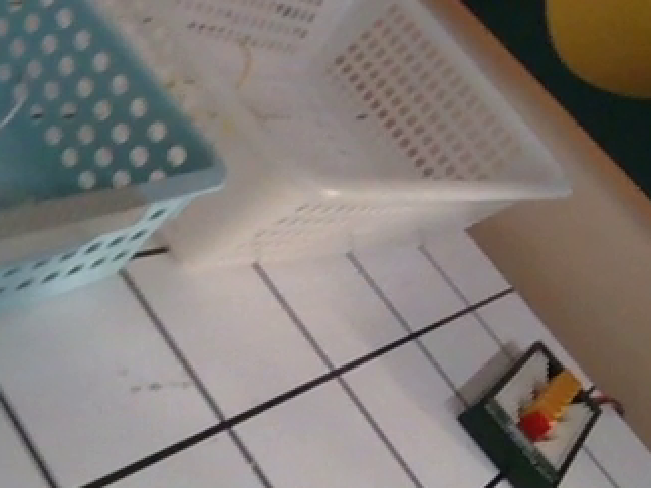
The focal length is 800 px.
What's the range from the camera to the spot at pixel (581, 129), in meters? 0.731 m
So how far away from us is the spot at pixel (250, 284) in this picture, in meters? 0.451 m
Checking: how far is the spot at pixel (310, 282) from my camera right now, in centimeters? 49.5 cm
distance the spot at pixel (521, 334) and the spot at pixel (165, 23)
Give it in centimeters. 40.0 cm
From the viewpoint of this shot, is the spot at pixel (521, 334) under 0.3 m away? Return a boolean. false
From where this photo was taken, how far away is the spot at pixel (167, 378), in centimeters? 35.6 cm
